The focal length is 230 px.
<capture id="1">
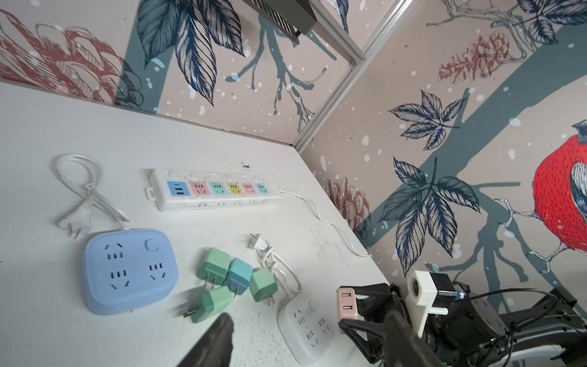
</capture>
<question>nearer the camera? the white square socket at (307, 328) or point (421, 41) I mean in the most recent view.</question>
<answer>the white square socket at (307, 328)</answer>
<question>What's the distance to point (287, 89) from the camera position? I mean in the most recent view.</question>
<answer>~83.2 cm</answer>
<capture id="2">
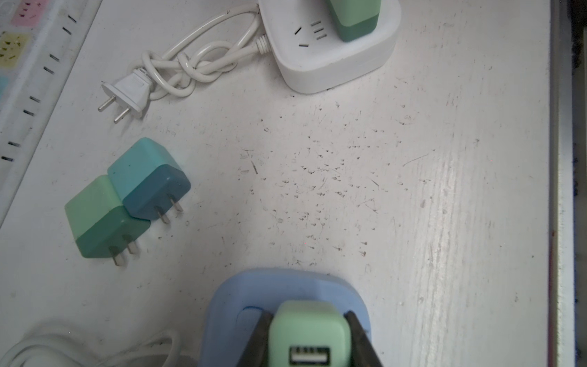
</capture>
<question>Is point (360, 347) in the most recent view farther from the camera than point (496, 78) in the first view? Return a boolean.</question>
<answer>false</answer>
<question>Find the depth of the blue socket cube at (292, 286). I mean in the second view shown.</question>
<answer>~13.6 cm</answer>
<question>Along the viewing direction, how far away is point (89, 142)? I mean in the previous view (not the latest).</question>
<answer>~44.4 cm</answer>
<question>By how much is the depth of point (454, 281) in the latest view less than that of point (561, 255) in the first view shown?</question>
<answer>38.3 cm</answer>
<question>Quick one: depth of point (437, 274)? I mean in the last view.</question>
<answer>~14.8 cm</answer>
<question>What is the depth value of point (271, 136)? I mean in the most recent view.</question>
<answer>~19.5 cm</answer>
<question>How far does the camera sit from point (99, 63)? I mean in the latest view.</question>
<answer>~25.2 cm</answer>
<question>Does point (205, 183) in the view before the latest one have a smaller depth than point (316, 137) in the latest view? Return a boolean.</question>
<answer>false</answer>
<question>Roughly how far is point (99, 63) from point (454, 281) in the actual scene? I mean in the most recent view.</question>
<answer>~36.4 cm</answer>
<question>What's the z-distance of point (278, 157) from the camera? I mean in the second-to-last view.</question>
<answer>~86.6 cm</answer>
